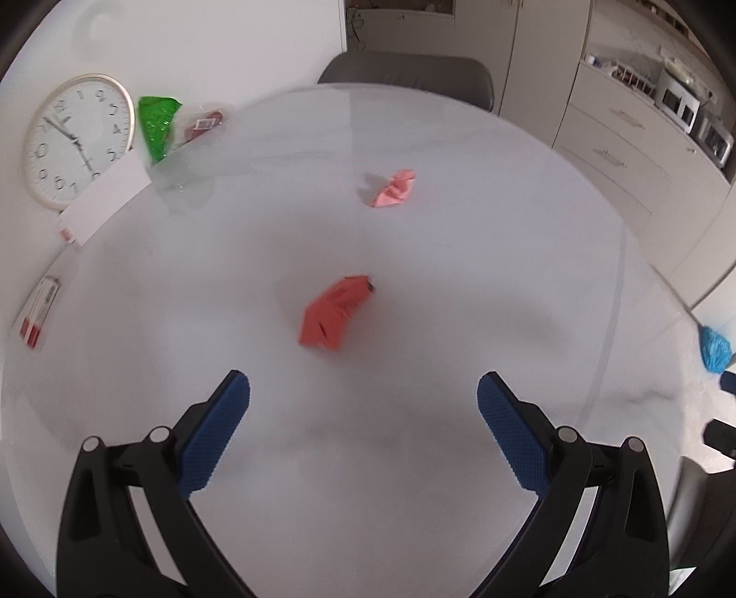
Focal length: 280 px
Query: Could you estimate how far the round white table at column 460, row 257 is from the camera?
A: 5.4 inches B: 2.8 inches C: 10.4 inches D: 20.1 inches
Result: C
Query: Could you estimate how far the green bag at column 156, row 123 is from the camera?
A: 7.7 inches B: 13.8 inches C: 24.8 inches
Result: B
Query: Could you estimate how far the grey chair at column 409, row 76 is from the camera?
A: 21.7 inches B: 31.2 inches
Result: A
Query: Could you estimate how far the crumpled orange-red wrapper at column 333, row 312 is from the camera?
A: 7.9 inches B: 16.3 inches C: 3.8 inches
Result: A
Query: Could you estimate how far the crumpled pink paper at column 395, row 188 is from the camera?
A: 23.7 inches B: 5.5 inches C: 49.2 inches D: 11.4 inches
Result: D
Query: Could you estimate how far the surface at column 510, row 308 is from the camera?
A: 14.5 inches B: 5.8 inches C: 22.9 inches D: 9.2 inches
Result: D
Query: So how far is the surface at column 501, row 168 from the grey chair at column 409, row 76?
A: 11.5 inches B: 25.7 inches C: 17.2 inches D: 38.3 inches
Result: C
